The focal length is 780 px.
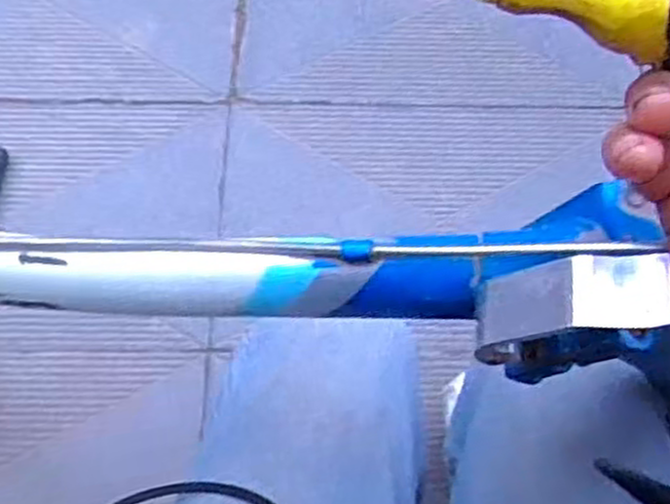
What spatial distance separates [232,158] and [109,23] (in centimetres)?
24.5

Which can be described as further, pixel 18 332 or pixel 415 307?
pixel 18 332

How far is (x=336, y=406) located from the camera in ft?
1.58

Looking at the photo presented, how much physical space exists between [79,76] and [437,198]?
1.489ft

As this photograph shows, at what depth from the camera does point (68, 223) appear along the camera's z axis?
0.89 meters

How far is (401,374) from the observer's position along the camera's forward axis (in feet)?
1.71

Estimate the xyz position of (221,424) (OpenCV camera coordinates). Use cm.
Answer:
(-7.2, 11.1, 51.1)

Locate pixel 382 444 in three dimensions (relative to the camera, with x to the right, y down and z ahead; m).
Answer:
(0.030, 0.120, 0.490)

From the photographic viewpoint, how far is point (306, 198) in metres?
0.89

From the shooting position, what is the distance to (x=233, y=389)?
1.730 feet

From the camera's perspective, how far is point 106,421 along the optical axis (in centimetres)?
84.1

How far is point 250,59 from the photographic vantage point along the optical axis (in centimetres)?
94.3

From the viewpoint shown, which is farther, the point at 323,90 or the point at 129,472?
the point at 323,90

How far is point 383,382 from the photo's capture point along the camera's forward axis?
0.51m

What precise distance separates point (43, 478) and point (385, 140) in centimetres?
51.3

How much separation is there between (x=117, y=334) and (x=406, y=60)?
1.493 ft

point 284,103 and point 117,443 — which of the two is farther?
point 284,103

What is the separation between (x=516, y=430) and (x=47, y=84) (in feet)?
2.40

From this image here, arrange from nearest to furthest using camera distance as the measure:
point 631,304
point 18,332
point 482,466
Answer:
point 631,304
point 482,466
point 18,332

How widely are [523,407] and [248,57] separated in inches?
24.68

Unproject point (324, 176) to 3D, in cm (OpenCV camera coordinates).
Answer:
(-1.1, -8.7, 90.2)

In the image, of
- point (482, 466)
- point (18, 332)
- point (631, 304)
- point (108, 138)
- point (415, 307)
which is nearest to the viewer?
point (631, 304)

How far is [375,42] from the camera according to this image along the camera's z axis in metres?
0.94
